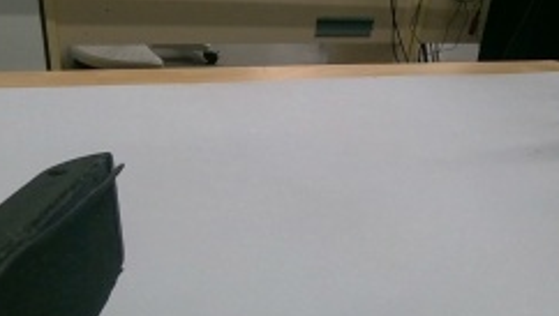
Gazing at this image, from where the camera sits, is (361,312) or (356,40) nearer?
(361,312)

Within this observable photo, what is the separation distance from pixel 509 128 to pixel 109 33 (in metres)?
1.252

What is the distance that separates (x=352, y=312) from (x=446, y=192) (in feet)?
0.457

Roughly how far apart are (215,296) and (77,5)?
1.334 metres

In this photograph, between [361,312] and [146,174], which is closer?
[361,312]

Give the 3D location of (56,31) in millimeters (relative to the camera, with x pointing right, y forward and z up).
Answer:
(-607, 1373, 347)

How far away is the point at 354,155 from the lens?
37.2 centimetres

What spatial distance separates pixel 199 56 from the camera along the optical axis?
2177 millimetres

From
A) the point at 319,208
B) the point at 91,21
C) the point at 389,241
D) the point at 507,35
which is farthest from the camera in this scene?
the point at 507,35

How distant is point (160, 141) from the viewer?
14.17 inches

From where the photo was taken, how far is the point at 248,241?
0.897ft

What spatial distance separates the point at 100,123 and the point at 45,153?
0.176 feet

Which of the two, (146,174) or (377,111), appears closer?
(146,174)

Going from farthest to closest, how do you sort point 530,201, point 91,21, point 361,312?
point 91,21, point 530,201, point 361,312

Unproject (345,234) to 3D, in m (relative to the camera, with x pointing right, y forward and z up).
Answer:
(0.038, 0.287, -0.043)

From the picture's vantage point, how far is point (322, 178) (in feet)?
1.111

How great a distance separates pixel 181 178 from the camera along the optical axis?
1.052 feet

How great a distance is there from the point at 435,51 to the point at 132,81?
1.538m

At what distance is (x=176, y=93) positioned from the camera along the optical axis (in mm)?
439

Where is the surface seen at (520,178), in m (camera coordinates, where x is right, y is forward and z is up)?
(0.178, 0.363, -0.015)

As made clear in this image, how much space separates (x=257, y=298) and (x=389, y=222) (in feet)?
0.339

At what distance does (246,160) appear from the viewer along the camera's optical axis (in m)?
0.350

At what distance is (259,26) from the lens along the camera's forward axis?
1.569 metres
